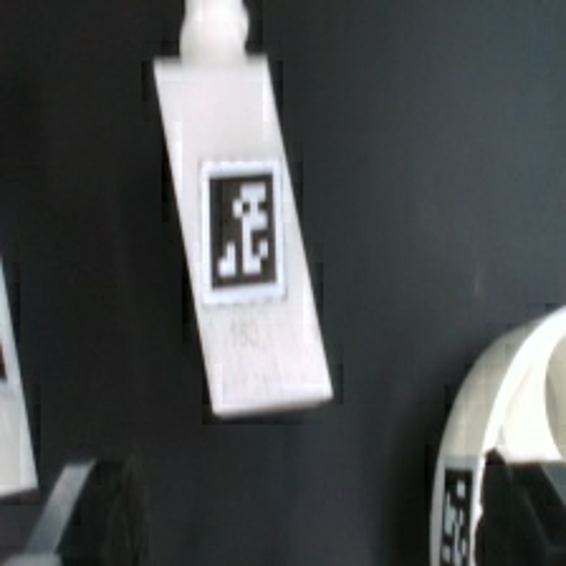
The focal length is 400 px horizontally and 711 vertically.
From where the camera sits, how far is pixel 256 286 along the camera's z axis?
0.402 feet

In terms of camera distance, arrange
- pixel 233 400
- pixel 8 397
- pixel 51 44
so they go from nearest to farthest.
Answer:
pixel 233 400
pixel 8 397
pixel 51 44

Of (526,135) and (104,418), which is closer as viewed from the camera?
(104,418)

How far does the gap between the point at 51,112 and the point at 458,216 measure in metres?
0.167

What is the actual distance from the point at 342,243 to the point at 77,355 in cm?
10.4

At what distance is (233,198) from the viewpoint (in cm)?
12.5

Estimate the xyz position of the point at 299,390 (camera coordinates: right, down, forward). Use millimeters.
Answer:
(4, 19, 120)

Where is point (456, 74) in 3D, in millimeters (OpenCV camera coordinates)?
(74, -50, 176)

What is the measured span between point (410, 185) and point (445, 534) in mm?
78

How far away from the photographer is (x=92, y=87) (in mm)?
162

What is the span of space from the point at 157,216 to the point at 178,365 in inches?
1.35

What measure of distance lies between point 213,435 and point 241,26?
84 millimetres

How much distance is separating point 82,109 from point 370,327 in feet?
0.410

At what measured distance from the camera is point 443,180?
0.555 ft

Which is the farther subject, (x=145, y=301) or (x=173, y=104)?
(x=145, y=301)

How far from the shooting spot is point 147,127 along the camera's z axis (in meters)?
0.162

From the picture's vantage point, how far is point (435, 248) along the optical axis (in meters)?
0.165

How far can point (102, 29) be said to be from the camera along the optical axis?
0.165 metres

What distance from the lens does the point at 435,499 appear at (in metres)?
0.148

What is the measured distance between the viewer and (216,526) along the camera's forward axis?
0.476 feet

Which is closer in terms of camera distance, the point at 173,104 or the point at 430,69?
the point at 173,104

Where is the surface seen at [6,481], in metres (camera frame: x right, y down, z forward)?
(-0.096, 0.039, 0.137)

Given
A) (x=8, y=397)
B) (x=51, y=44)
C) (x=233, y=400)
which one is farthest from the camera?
(x=51, y=44)
